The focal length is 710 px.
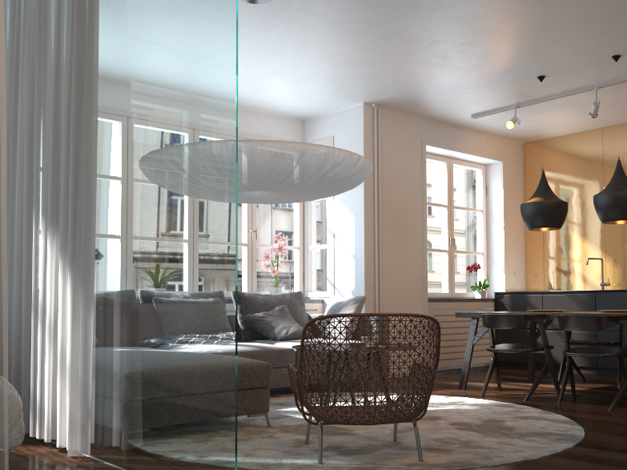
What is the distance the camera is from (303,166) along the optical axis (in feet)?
13.1

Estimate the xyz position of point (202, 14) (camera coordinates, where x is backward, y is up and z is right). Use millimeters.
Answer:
(-2909, 887, -445)

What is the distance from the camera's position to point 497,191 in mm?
8732

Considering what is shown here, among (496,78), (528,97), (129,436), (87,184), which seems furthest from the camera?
(528,97)

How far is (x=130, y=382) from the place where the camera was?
3231mm

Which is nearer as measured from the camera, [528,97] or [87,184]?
[87,184]

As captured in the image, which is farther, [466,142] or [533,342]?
[466,142]

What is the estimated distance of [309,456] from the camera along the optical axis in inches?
135

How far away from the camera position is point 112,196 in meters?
3.48

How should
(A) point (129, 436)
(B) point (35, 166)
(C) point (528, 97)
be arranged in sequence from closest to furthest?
(A) point (129, 436)
(B) point (35, 166)
(C) point (528, 97)

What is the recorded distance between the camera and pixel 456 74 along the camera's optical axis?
635 centimetres

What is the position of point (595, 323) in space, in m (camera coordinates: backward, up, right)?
(-4.97, -0.63, 2.00)

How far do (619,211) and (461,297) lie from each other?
3.04 m

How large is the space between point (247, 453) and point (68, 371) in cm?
97

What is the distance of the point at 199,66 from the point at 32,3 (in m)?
1.85

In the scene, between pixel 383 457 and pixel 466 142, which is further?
pixel 466 142

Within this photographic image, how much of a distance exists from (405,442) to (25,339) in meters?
2.17

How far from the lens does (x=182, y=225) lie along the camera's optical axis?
2.95 meters

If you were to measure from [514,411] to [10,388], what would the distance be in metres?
3.43

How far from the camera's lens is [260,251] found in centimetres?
5589

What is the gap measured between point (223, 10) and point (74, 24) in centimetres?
125

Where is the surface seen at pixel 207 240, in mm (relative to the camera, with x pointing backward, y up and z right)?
(-2787, -23, -414)

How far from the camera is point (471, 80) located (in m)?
6.51
